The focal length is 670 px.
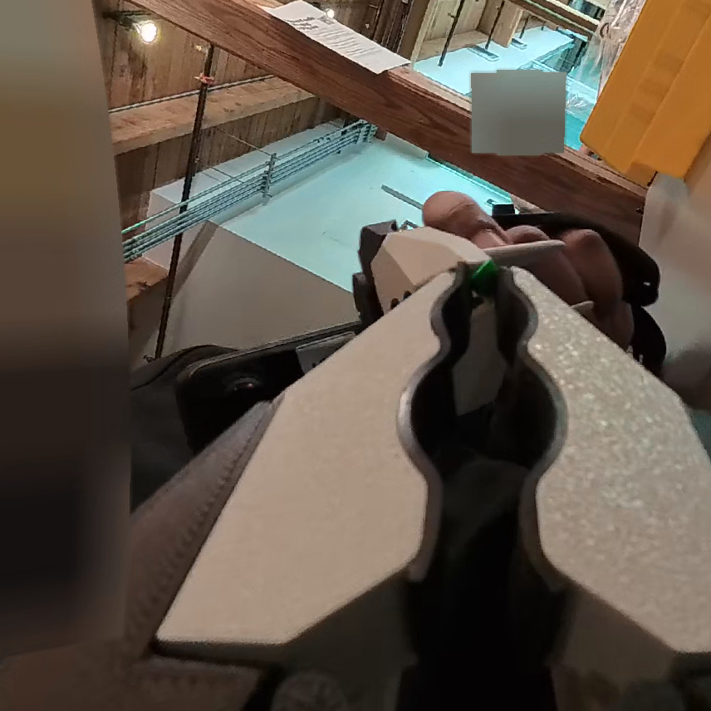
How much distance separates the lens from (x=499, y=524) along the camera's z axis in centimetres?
30.1

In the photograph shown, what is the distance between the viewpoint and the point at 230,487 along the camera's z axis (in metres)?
0.09

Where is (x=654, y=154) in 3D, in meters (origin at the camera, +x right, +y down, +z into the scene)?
(0.270, -0.181, 0.554)

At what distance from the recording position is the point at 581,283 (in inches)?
9.69

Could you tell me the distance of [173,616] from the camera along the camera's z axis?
7.2 centimetres

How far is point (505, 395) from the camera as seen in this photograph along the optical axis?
20.2 centimetres

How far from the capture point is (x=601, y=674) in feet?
0.22

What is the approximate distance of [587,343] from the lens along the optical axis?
102 mm

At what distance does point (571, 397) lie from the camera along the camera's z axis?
9.2 centimetres

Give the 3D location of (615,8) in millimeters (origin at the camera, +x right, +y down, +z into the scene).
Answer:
(285, -379, 674)

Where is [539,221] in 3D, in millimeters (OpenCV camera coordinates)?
(81, -58, 275)

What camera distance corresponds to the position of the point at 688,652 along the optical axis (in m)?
0.06
